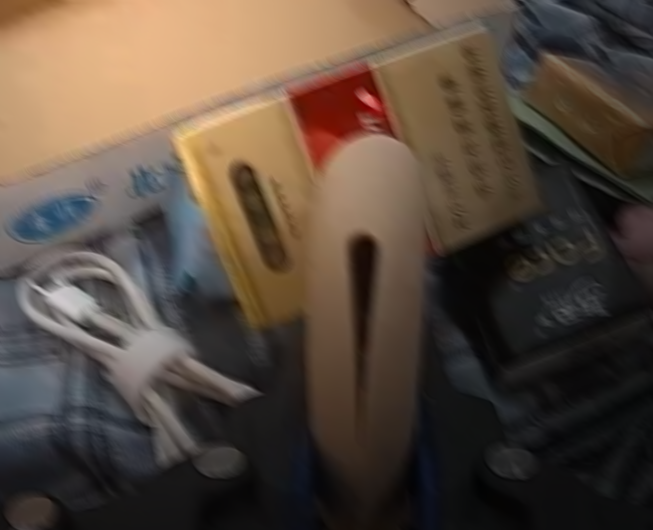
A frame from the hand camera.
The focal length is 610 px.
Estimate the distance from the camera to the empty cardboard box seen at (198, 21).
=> Its depth is about 0.29m.
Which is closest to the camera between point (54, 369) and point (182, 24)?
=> Point (54, 369) sits closer.
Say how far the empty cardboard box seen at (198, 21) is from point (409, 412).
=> I get 0.26m.
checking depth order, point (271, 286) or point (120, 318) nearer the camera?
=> Should be point (271, 286).
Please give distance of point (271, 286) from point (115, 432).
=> Best guess: 0.06m.
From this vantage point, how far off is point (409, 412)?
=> It's about 0.09m away.
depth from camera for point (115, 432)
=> It's 0.16m away.
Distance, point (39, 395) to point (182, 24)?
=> 0.20m
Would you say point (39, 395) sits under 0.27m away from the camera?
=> yes
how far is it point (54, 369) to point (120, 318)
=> It's about 0.03m.
